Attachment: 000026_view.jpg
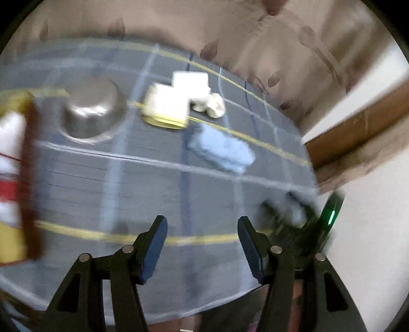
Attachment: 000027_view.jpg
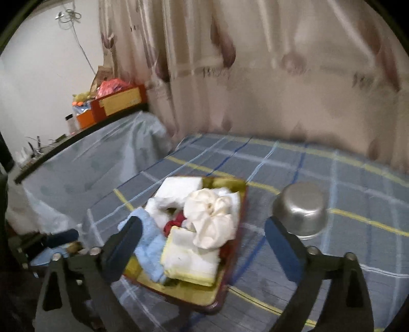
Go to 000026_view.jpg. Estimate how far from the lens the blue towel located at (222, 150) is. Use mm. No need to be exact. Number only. 287
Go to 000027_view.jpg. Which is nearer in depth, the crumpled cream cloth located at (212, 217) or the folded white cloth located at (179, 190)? crumpled cream cloth
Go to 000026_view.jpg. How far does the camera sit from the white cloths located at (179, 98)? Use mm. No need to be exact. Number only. 280
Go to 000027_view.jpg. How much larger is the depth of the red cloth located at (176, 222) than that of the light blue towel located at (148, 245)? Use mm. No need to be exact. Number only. 31
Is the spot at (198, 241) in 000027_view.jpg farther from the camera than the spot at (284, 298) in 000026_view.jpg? yes
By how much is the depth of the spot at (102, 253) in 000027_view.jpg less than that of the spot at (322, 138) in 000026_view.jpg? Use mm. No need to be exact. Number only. 765
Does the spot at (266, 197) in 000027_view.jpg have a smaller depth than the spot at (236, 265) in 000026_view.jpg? no
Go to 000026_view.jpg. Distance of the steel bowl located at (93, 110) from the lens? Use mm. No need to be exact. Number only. 182
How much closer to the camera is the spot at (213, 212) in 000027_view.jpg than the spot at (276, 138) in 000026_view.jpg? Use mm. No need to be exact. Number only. 277
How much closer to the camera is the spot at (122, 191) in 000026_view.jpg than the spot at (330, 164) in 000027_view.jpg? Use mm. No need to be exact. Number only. 139
